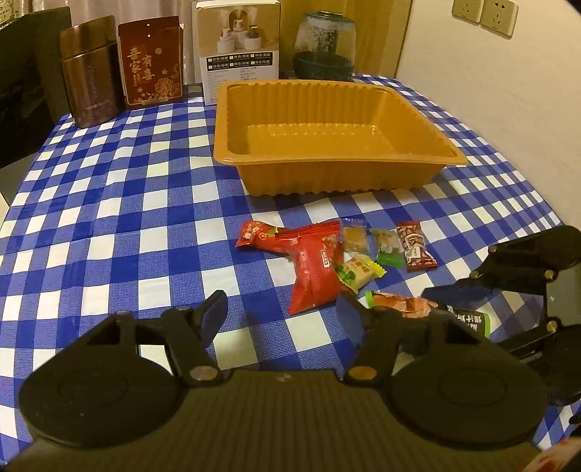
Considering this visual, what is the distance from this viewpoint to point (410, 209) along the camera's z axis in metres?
0.282

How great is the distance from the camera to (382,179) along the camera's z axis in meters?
0.277

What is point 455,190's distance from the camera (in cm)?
31.6

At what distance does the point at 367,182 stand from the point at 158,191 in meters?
0.229

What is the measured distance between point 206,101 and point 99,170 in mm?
230

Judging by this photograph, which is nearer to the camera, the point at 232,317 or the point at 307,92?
the point at 232,317

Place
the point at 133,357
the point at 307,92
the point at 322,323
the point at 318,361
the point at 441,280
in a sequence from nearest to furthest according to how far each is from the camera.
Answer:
the point at 133,357 → the point at 318,361 → the point at 322,323 → the point at 441,280 → the point at 307,92

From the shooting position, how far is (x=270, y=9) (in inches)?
12.73

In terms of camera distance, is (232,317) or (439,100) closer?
(232,317)

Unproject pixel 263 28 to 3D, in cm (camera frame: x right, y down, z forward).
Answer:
(-3.2, -32.3, 34.9)

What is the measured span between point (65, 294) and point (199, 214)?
15.5 centimetres

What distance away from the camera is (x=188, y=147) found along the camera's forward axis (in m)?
0.336

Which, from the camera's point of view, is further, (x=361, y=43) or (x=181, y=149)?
(x=361, y=43)

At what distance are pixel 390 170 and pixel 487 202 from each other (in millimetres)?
190

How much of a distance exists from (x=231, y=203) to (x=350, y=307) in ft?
0.613

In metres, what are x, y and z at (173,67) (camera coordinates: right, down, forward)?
(-0.191, -0.282, 0.384)

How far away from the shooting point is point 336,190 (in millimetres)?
288

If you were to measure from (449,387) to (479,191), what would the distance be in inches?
15.23

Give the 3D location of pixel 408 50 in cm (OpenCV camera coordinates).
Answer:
(34.7, -49.4, 56.8)

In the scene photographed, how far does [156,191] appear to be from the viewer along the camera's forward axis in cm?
27.5

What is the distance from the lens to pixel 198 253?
22.7 cm

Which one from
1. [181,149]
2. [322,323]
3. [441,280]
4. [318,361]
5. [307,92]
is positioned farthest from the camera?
[307,92]

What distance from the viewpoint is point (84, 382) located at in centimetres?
4.6
